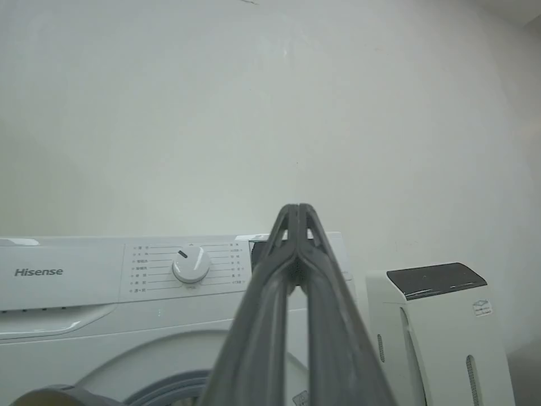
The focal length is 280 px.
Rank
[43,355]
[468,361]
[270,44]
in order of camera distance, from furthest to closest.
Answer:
[270,44] > [468,361] > [43,355]

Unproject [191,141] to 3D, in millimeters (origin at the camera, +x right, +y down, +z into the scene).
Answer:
(-257, -200, 915)

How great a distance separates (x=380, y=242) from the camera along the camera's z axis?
3.419 feet

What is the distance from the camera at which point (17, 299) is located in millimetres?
390

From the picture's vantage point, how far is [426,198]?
1167 millimetres

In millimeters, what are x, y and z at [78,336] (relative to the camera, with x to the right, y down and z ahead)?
(-260, 181, 394)

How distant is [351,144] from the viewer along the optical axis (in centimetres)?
110.2

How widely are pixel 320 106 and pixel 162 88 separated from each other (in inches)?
22.91

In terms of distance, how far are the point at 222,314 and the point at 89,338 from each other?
0.583 ft

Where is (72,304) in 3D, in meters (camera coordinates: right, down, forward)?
(-0.274, 0.140, 0.405)

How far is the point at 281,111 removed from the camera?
1039 mm

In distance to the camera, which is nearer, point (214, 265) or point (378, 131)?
point (214, 265)

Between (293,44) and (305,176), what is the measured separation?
575 mm

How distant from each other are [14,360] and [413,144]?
138.5 centimetres

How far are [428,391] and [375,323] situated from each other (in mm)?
225

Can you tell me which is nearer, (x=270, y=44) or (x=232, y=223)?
(x=232, y=223)

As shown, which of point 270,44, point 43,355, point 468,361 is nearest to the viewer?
point 43,355

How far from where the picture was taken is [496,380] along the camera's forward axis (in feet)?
2.401

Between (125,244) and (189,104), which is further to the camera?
(189,104)

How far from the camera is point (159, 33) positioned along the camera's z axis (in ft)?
3.140

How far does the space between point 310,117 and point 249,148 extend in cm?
29.0

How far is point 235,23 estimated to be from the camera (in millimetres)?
1058

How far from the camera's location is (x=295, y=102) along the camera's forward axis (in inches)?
41.90
